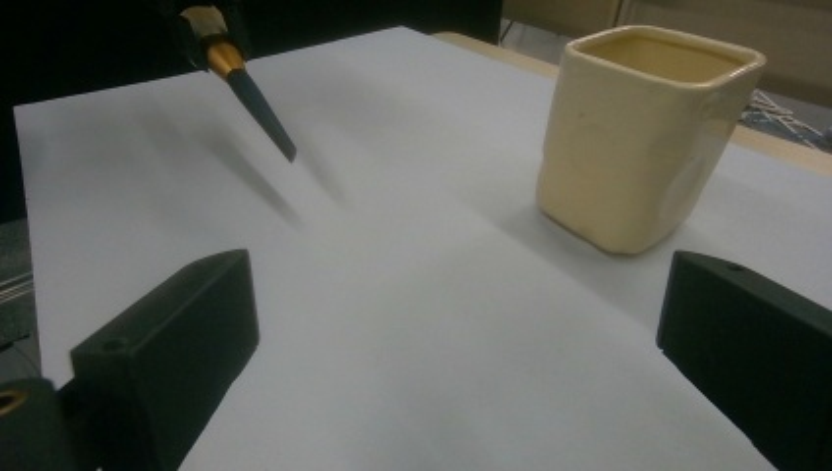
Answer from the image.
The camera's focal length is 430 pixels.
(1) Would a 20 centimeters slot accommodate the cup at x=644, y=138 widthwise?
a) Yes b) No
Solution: a
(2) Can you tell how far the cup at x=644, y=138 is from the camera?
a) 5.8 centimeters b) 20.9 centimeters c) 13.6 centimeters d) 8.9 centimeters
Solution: b
